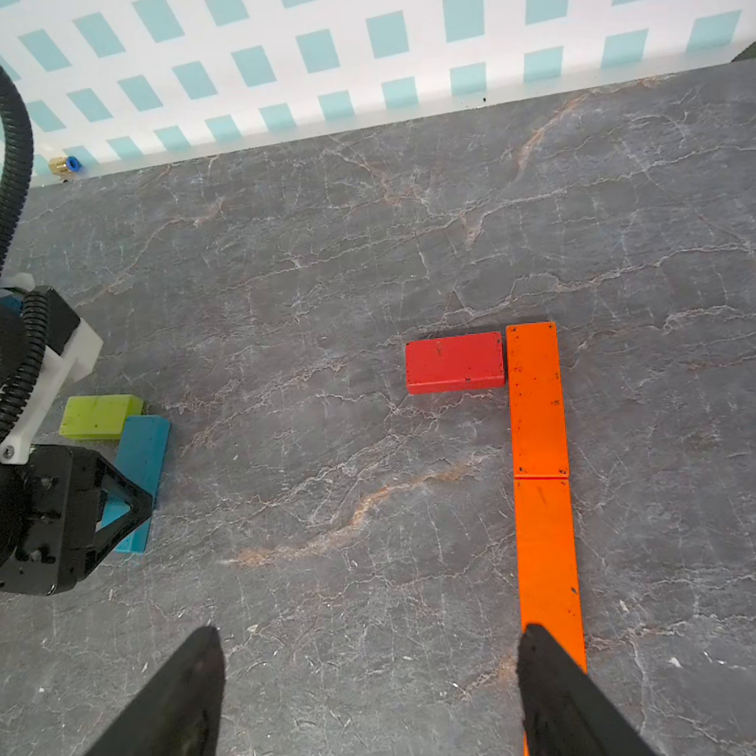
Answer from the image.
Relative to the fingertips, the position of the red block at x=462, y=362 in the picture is higher.
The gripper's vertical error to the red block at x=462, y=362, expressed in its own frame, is 2.1 cm down.
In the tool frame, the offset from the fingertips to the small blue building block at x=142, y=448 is 16.6 cm left, 8.7 cm down and 21.6 cm forward.
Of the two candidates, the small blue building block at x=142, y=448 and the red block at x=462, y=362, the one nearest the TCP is the red block.
